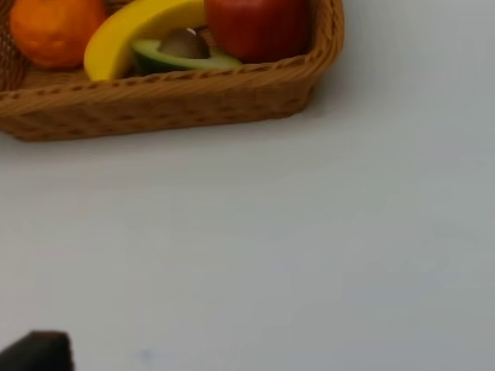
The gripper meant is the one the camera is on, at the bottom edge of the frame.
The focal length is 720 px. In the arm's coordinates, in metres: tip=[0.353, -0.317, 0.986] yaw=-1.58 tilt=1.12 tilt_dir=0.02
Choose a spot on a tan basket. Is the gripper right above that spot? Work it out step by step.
Tan basket: pixel (140, 98)
Spot straight below the gripper: below the image
Error right in the image ≈ -0.154 m
Error up in the image ≈ 0.308 m
Image right, in the arm's axes = (cos(yaw), sin(yaw)) = (cos(-1.58), sin(-1.58)) = (-0.009, -1.000)
Image up, in the arm's axes = (-sin(yaw), cos(yaw)) = (1.000, -0.009)
Move = error right * image right + error up * image up = -0.154 * (-0.009, -1.000) + 0.308 * (1.000, -0.009) = (0.309, 0.151) m
Goal = tip + move = (0.353, -0.317) + (0.309, 0.151) = (0.662, -0.166) m
Length of the move = sqrt(0.309^2 + 0.151^2) = 0.344 m
Lined up (within 0.02 m)? 0.344 >= 0.02, so no
